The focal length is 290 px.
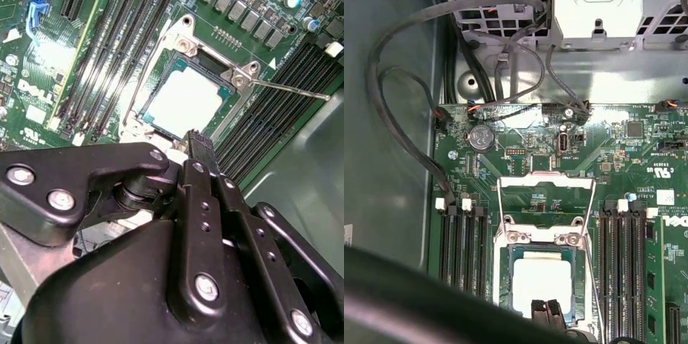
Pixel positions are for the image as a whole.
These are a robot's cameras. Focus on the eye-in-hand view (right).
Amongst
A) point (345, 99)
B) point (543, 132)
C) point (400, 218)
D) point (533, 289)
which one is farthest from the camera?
point (543, 132)

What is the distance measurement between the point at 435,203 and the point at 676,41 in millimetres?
248

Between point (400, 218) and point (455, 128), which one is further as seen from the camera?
point (455, 128)

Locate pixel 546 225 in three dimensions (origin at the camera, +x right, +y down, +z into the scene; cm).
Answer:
(2.4, 4.2, 23.0)

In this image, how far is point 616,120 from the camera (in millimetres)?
236

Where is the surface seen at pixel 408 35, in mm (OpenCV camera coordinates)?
(-73, -92, 195)

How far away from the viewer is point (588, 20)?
16.0 centimetres

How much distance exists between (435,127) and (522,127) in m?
0.071

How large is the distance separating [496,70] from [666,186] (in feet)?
0.562

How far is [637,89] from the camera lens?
252mm

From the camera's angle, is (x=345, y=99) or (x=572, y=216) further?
(x=572, y=216)

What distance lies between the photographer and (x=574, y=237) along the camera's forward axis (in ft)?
0.726

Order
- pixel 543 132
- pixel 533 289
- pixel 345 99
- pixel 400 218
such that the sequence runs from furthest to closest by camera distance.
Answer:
pixel 543 132, pixel 533 289, pixel 400 218, pixel 345 99

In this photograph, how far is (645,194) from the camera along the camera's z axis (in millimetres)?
228

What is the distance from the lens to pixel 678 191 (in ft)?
0.745

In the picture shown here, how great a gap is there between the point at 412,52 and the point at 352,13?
71mm

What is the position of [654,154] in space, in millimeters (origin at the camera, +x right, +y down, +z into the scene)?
(109, -13, 231)

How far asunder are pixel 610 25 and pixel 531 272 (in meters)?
0.171

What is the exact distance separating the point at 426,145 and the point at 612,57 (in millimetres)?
176

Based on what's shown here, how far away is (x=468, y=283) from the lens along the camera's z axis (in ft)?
0.744

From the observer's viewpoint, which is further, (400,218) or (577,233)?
(577,233)

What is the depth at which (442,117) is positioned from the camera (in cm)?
22.3

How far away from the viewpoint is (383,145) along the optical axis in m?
0.166
